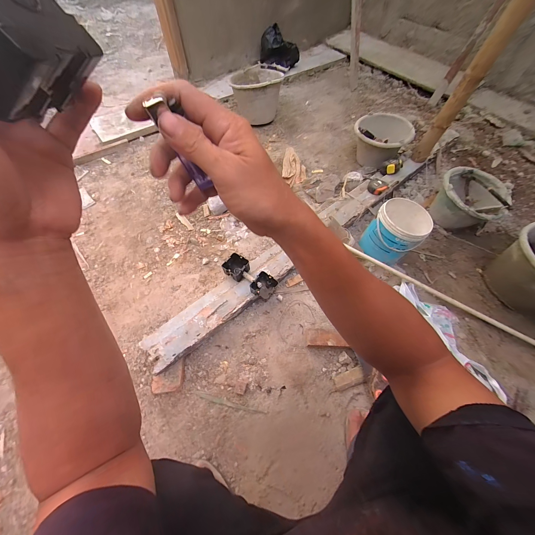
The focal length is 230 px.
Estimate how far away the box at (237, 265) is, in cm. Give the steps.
Opposite edges: (224, 261), (244, 277)
True size ≈ 8.1 cm
Size in the image = √((244 - 224)² + (277 - 261)²) = 26 px
Depth = focal length · true size / size in the image = 230 · 8.1 / 26 = 71.7 cm
